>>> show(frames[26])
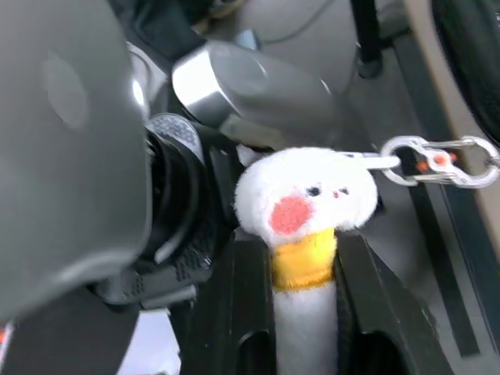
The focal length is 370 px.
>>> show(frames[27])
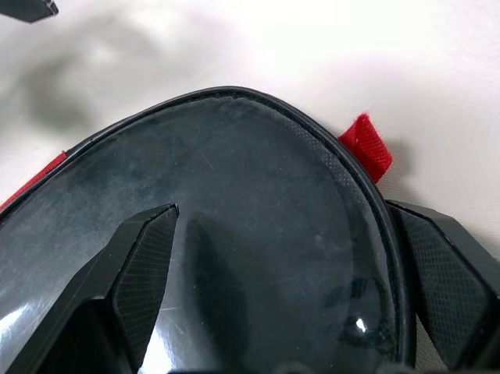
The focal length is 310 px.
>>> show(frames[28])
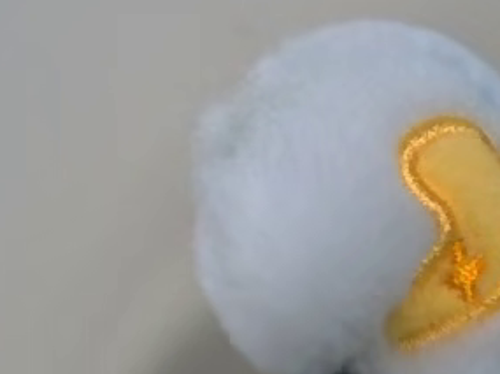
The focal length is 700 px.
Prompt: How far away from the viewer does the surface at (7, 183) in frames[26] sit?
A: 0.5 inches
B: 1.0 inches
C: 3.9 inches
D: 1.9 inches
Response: C

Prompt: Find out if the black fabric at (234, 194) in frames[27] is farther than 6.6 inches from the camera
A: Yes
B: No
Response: B

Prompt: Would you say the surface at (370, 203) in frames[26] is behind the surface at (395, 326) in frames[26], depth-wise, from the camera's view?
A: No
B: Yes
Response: B

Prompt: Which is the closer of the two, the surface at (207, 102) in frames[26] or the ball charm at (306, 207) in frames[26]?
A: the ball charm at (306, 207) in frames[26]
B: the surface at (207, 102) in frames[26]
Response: A

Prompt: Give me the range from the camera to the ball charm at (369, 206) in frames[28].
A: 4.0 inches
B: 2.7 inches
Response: B

